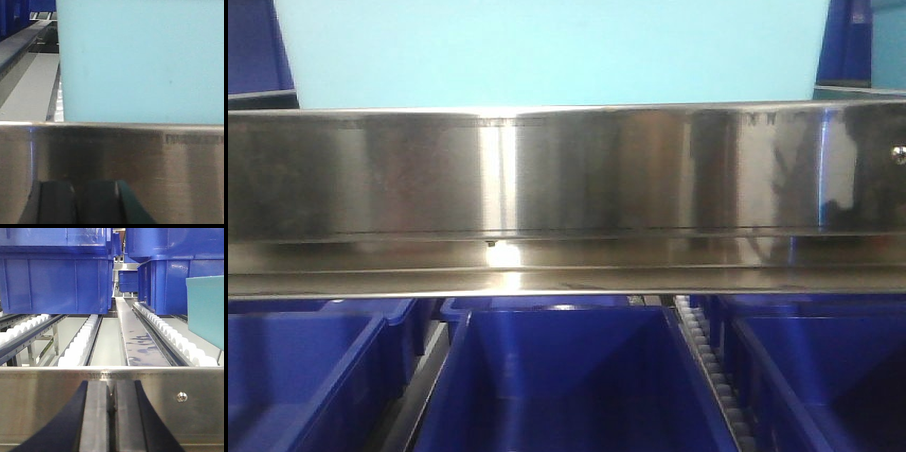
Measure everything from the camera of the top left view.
- From the camera, how far is pixel (166, 67)? Give it in inches. No need to be exact.
- 9 inches
- What distance separates pixel (33, 215) from the camera? Give it in inches. No need to be exact.
- 4 inches
- What is the depth value of pixel (214, 64)? Give it in inches. No need to be exact.
- 9 inches
